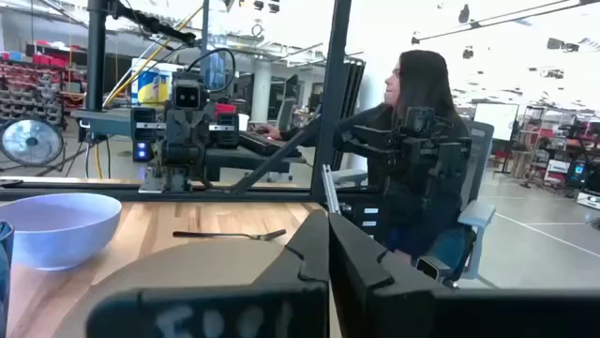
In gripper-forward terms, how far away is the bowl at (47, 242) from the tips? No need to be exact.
19 centimetres.
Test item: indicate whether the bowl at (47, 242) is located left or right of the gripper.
Left.
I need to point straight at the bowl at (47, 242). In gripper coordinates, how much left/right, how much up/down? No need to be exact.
Left by 30 centimetres / down by 14 centimetres.
